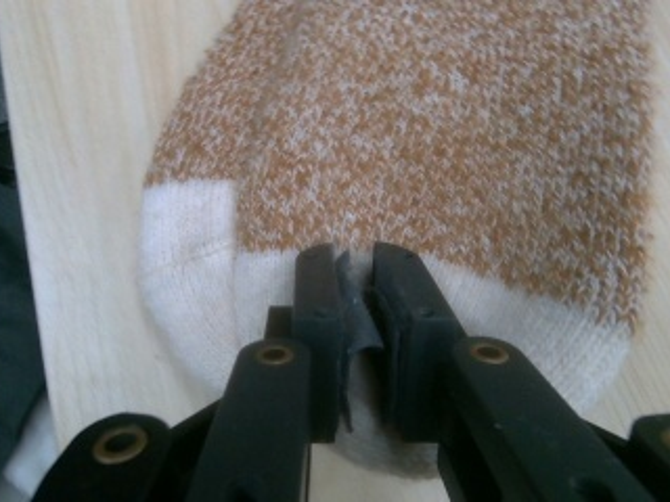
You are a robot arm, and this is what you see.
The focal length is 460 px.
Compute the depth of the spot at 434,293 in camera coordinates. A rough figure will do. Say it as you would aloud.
eight centimetres

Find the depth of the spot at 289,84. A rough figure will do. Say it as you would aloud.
fourteen centimetres

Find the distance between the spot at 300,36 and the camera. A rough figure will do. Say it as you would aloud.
fourteen centimetres

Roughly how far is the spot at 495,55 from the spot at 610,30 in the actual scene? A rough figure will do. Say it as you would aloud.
four centimetres

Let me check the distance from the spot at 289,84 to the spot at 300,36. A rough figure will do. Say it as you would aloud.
two centimetres

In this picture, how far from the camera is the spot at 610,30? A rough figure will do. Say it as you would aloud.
fifteen centimetres

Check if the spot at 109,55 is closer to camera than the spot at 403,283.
no

